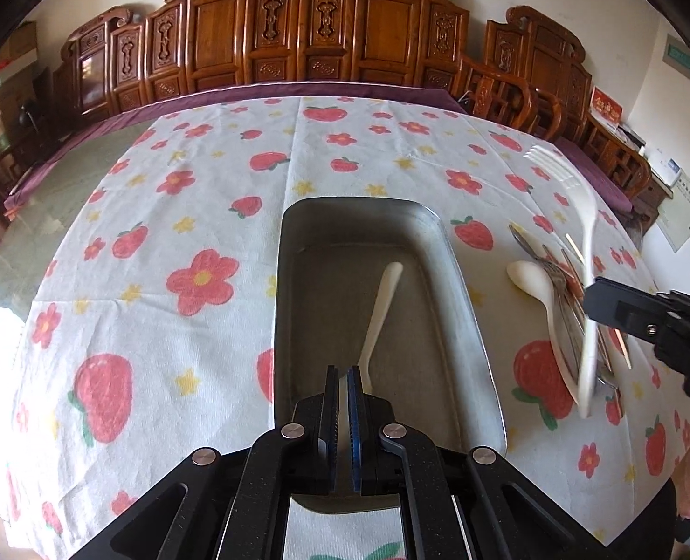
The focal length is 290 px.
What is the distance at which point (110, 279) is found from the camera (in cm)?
22.2

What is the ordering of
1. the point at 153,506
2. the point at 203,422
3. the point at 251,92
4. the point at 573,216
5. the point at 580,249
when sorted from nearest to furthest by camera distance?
1. the point at 153,506
2. the point at 203,422
3. the point at 580,249
4. the point at 573,216
5. the point at 251,92

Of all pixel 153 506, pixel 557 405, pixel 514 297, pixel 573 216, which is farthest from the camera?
pixel 573 216

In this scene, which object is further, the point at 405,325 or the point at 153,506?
the point at 405,325

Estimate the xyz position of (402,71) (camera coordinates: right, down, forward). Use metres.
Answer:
(0.238, -0.886, 0.962)

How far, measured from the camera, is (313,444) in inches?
2.97

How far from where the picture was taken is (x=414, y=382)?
0.627ft

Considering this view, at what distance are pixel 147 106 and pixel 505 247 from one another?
1.41 metres

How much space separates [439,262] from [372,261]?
0.204ft

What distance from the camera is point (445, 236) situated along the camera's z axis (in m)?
0.21

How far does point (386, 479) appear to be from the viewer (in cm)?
6.2

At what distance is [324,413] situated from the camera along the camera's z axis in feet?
0.28

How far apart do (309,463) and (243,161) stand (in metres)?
0.37

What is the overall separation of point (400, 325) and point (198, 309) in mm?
164

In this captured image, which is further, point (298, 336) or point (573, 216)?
point (573, 216)

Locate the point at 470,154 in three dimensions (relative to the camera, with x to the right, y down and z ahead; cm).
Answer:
(20.9, -21.4, 41.7)

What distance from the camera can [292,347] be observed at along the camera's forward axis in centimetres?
20.0

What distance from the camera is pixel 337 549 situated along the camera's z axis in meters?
0.12

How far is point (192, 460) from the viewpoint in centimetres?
5.9

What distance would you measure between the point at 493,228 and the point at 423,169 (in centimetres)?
12.6

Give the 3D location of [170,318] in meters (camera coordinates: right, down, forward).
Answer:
(-0.145, 0.030, 0.205)

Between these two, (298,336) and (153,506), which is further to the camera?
(298,336)

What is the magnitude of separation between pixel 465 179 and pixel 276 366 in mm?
355
